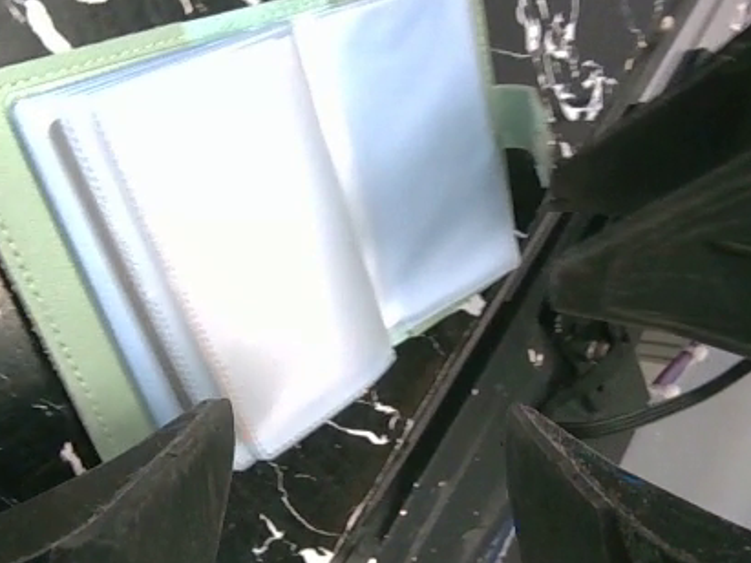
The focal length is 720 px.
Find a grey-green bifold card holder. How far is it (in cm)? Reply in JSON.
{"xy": [232, 201], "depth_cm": 16.9}
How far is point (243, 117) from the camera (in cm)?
16.7
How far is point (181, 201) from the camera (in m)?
0.161
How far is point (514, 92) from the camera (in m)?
0.251
